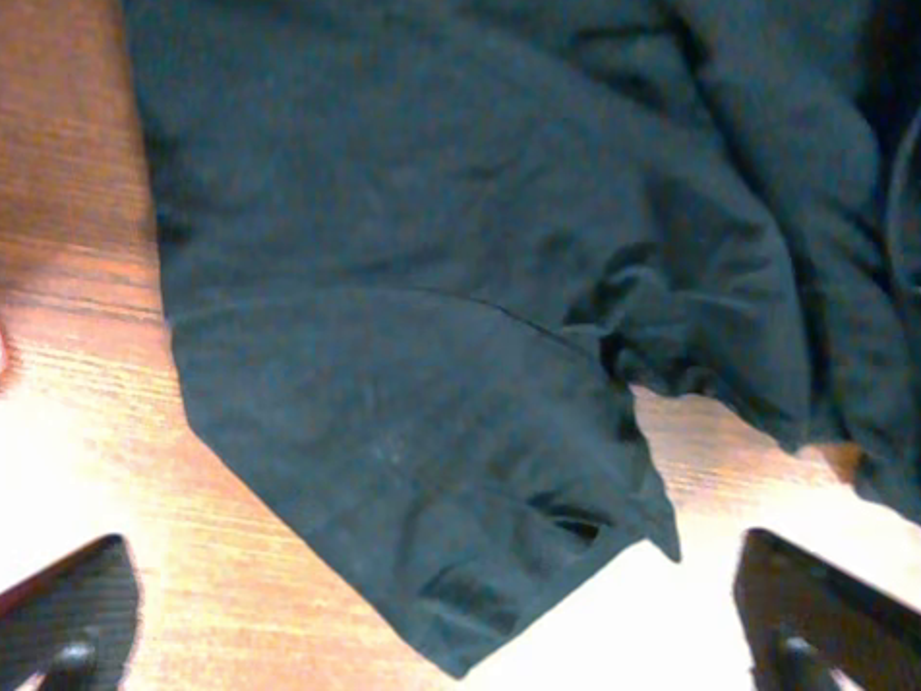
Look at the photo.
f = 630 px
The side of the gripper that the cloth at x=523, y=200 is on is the right.
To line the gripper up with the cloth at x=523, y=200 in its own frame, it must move 24mm up.
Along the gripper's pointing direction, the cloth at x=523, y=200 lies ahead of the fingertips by 137mm.
